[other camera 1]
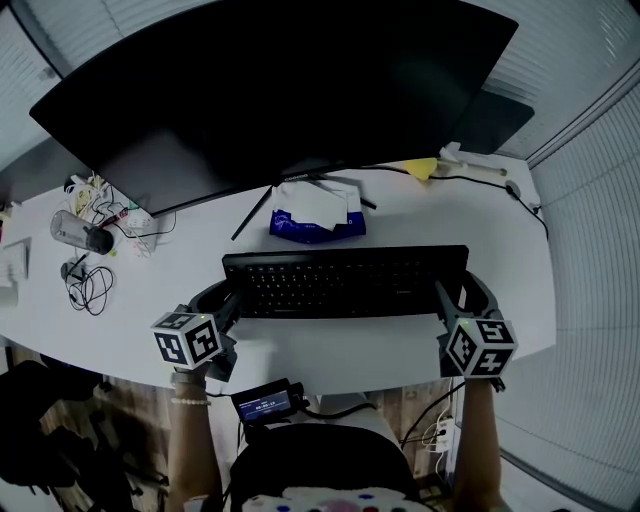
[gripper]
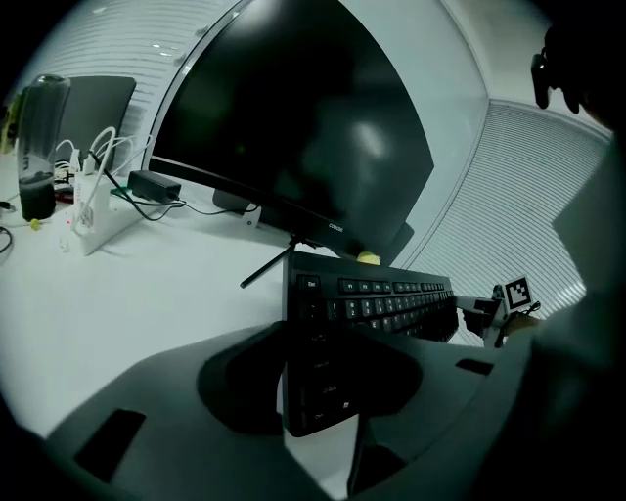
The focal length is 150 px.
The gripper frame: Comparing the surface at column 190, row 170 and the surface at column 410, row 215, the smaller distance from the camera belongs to the surface at column 190, row 170.
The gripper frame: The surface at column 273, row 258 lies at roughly 27 centimeters from the camera.
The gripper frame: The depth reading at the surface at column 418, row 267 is 80 centimeters.
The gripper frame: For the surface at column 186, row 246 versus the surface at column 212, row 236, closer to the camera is the surface at column 186, row 246.
